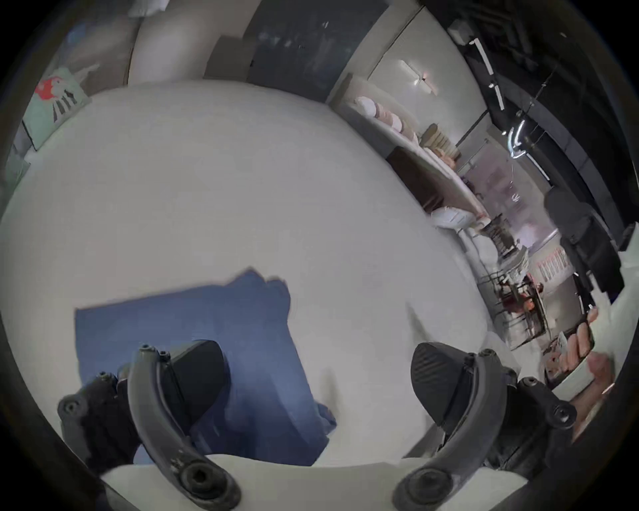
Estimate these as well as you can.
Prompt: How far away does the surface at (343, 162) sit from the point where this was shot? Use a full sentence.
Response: The surface at (343, 162) lies at roughly 20.4 inches from the camera.

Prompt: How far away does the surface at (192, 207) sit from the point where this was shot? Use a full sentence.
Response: The surface at (192, 207) lies at roughly 8.7 inches from the camera.

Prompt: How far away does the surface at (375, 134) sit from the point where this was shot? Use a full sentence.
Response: The surface at (375, 134) lies at roughly 69.5 inches from the camera.

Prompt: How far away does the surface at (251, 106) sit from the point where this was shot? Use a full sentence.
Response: The surface at (251, 106) lies at roughly 20.3 inches from the camera.

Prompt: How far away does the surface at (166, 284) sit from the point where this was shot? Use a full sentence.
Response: The surface at (166, 284) lies at roughly 6.3 inches from the camera.

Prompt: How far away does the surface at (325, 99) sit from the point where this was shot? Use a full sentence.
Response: The surface at (325, 99) lies at roughly 87.7 inches from the camera.

